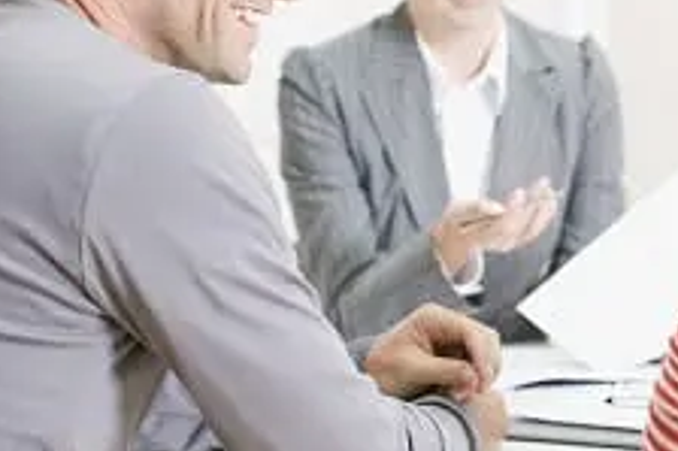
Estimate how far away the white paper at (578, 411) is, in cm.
215.2
